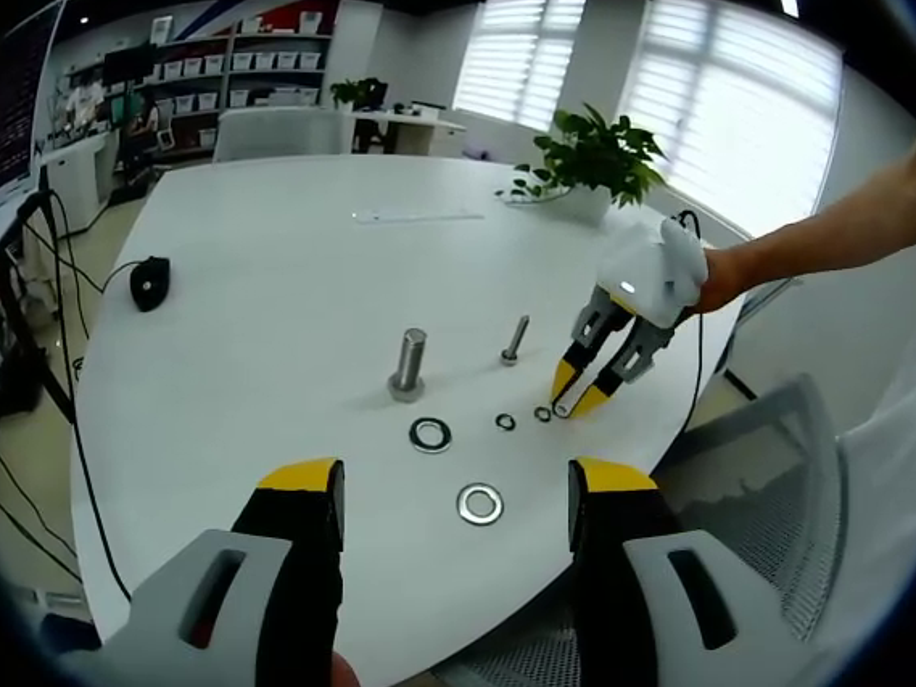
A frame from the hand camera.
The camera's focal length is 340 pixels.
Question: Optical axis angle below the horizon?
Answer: 39°

